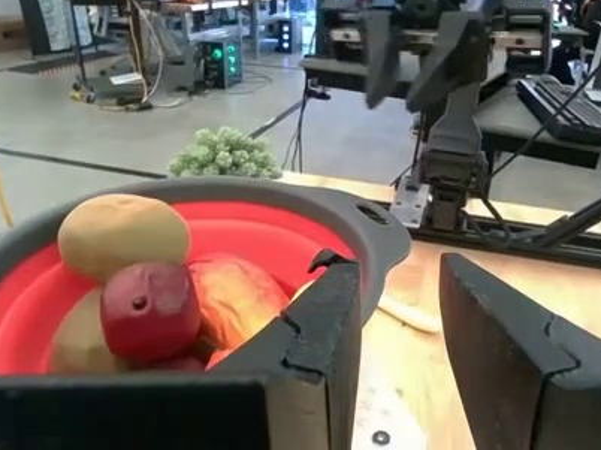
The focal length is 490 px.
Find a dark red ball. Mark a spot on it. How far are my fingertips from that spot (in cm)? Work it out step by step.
Where the fingertips would meet: pixel (397, 270), depth ≈ 11.0 cm
Dark red ball: pixel (147, 314), depth ≈ 20.7 cm
Forward = object depth - fingertip depth = 20.7 - 11.0 = 9.7 cm
Right of the fingertips ≈ -9.8 cm
Down from the fingertips ≈ 3.6 cm
Distance = √(forward² + right² + down²) = √(9.7² + (-9.8)² + 3.6²) = 14.3 cm
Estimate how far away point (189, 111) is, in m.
4.164
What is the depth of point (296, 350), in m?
0.064
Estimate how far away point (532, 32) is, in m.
0.342
